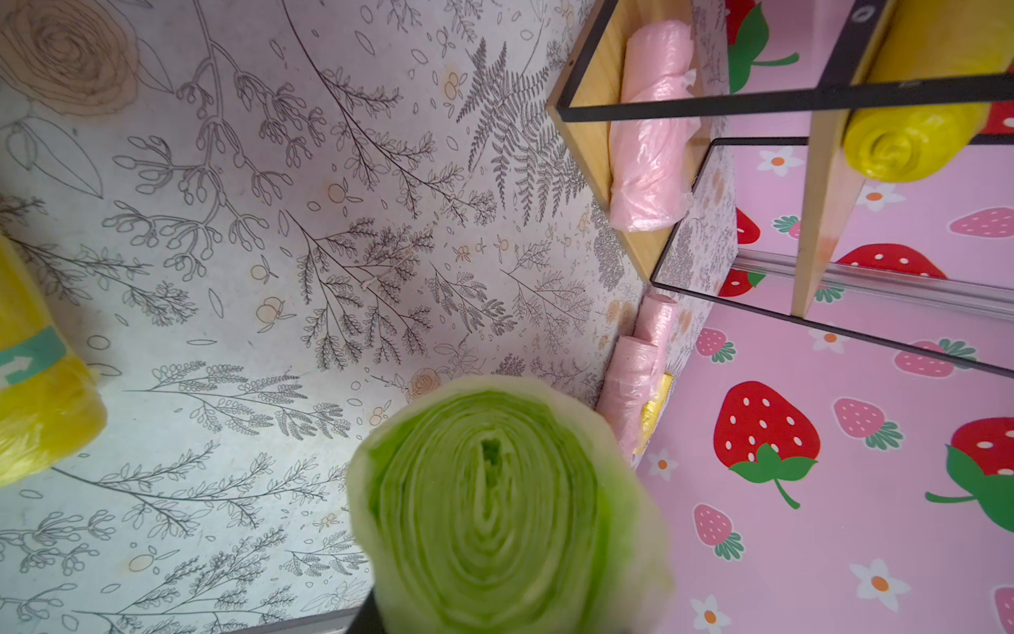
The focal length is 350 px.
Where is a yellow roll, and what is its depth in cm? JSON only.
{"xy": [913, 135], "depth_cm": 17.0}
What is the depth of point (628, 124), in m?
0.294
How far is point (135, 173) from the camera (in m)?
0.137
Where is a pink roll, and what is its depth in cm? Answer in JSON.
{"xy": [631, 364], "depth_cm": 45.5}
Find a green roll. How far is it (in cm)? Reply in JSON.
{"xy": [508, 527], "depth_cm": 7.1}
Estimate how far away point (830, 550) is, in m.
0.577
